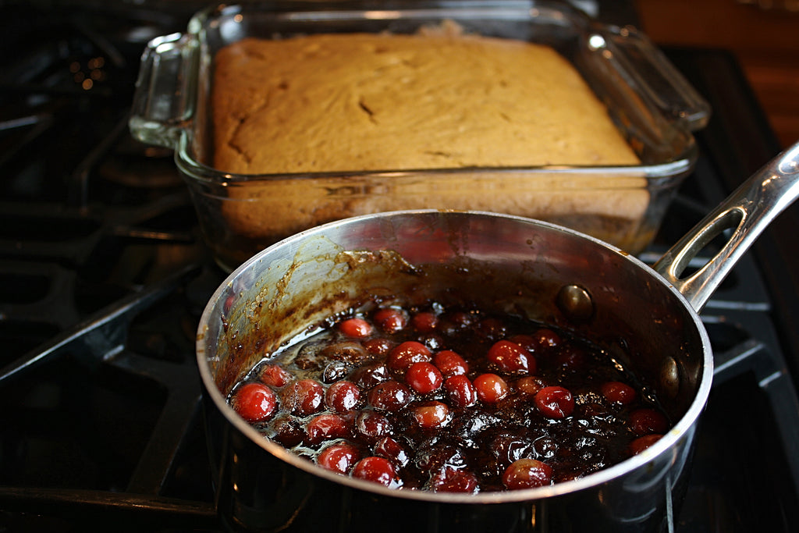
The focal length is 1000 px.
1. Of the cranberry compote and the baking dish handle located at x=655, y=75, which is a longer way from the camera?
The baking dish handle.
2. What depth would a depth sensor at the camera report for point x=138, y=165?
0.50 metres.
3. How far would I have to move to get from the golden brown cake top located at x=405, y=104 to the cranberry compote located at x=449, y=401 in a straight line?
0.17 metres.
4. From the camera's point of view, is the cranberry located at x=511, y=357 more than 0.63 metres away?
No.
5. Is the camera more than 0.9 metres away from the golden brown cake top?
No.
6. Between the baking dish handle located at x=655, y=75 and the cranberry located at x=511, y=357, what's the distance?
0.20 metres.
7. I need to know which is nearer the camera, point x=100, y=229 or point x=90, y=453.
Point x=90, y=453.
8. From this vantage point, how far off is point x=358, y=410?
0.32 metres.
